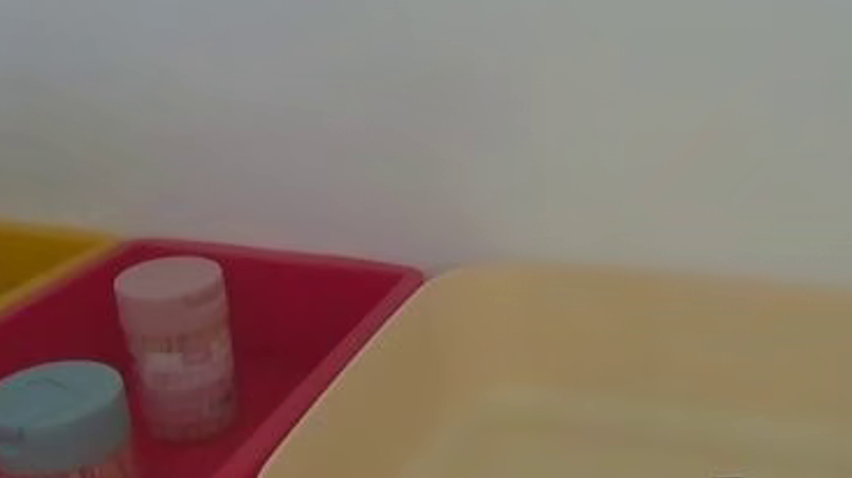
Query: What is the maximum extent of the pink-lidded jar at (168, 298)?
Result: Somewhere around 8.9 centimetres.
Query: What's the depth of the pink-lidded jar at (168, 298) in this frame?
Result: Depth: 41.4 centimetres.
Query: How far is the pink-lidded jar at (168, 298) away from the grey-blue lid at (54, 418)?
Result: Looks like 10.7 centimetres.
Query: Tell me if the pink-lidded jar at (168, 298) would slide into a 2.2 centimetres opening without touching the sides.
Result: no
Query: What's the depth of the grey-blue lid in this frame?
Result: Around 31.7 centimetres.
